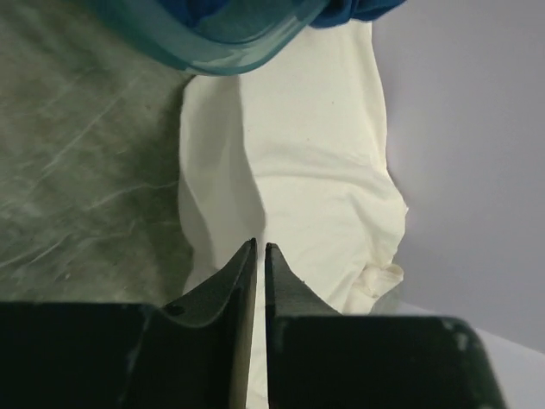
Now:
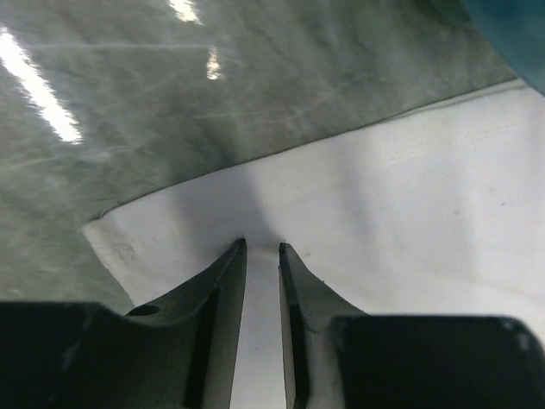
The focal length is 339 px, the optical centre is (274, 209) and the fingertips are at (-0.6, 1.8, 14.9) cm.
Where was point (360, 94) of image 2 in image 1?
[93, 81]
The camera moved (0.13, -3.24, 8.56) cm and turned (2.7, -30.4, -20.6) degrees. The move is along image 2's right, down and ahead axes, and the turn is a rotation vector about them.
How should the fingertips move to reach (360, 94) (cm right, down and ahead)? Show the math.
Same point in image 1: (93, 81)
Lens distortion: small, but the point shifts too little to triangulate reliably
Depth by eye ≈ 14.0 cm
Right of the camera = (x - centre x) * depth / focal length = (360 - 274) * 14.0 / 339 = 3.6 cm
Down from the camera = (y - centre y) * depth / focal length = (94 - 209) * 14.0 / 339 = -4.7 cm
Offset = (right, down, depth) - fingertips = (3.6, -4.7, 14.0) - (-0.6, 1.8, 14.9) = (4.2, -6.5, -0.9) cm
Is that point where the fingertips would close? no
